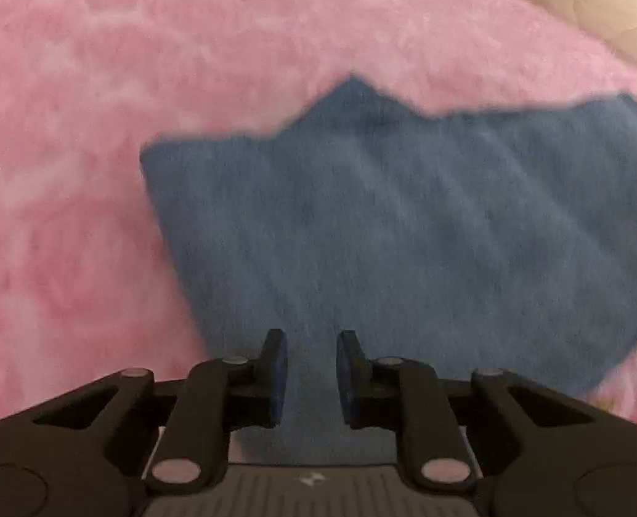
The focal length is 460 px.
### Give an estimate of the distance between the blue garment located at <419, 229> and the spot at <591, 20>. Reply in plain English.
approx 897 mm

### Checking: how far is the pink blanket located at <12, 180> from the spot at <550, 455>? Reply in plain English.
Approximately 291 mm.

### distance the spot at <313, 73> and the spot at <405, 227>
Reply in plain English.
Somewhere around 220 mm.

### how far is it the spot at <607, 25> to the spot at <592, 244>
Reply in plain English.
Best guess: 808 mm.

